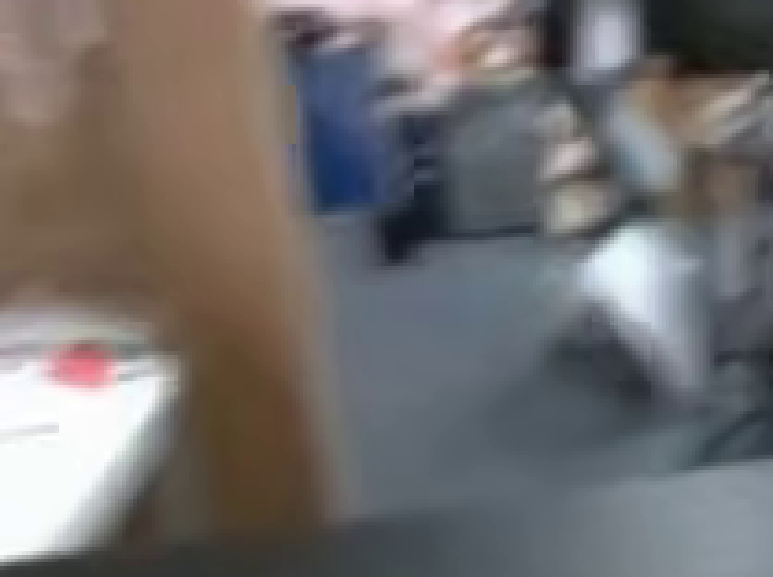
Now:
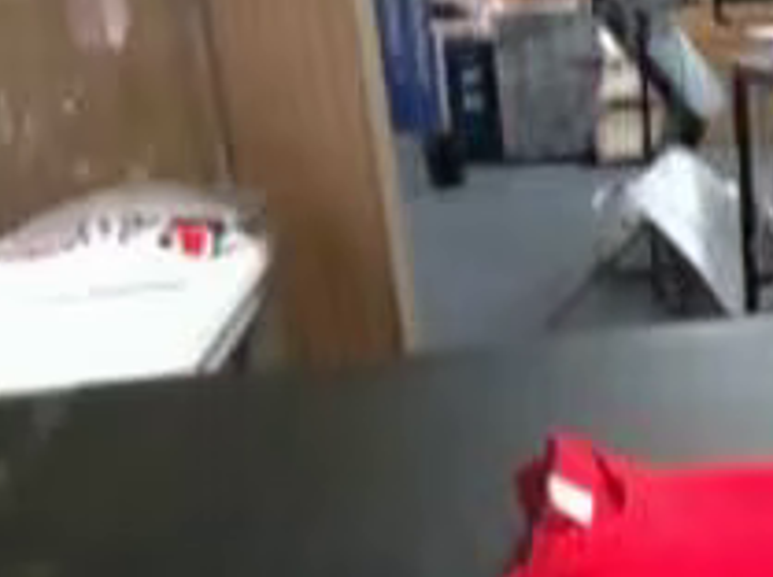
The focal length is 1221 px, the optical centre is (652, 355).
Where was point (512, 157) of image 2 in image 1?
[463, 230]
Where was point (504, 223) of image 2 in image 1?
[454, 301]
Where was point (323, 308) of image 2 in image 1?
[239, 432]
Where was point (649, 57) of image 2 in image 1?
[600, 131]
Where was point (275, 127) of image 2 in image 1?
[186, 234]
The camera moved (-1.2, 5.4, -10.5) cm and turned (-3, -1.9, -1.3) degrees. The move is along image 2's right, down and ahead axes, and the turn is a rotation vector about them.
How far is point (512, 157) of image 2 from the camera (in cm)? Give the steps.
Same point in image 1: (463, 230)
Lens distortion: small
Without the rotation = (463, 230) rotated by (3, 1.9, 1.3) degrees = (507, 162)
Parallax in x = 507 − 512 = -5 px, too small to triangulate
Depth ≈ 654.8 cm
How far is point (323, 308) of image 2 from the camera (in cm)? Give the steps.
Same point in image 1: (239, 432)
Lens distortion: small
Without the rotation = (239, 432) rotated by (3, 1.9, 1.3) degrees = (283, 359)
Parallax in y = 359 − 308 = 51 px
Pixels from centre = 359 − 355 = 4 px
Depth = (focal length × move down − pixels from centre × move ahead) ÷ parallax = (1221 × 5.4 − 4 × (-10.5)) ÷ 51 = (6593.4 − (-42)) ÷ 51 = 6635.4 ÷ 51 = 130.1 cm
